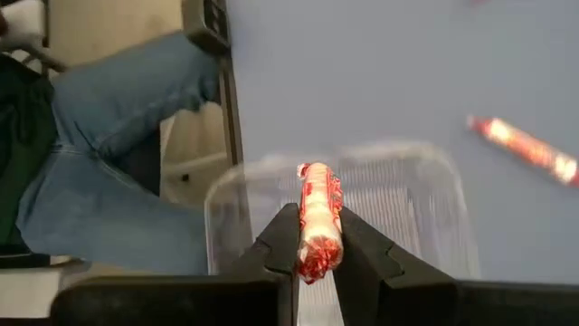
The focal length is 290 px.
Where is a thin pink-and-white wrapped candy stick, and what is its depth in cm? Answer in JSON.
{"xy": [318, 220], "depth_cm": 8.7}
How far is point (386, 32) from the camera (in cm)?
26.8
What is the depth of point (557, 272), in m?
0.210
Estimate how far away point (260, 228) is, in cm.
28.7
